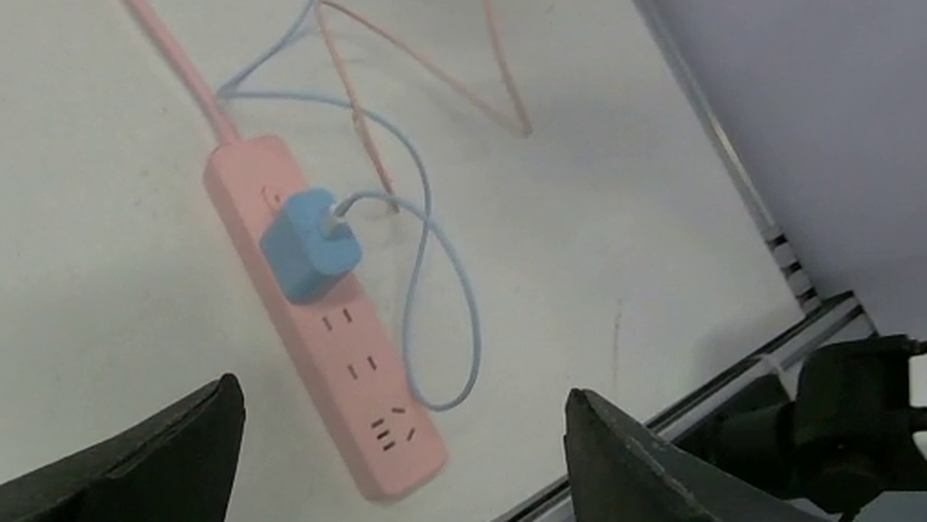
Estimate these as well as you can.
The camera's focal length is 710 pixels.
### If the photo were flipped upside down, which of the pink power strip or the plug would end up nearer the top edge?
the pink power strip

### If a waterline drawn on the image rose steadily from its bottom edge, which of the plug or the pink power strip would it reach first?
the pink power strip

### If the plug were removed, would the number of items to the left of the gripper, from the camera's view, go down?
yes

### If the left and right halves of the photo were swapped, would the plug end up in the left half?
no

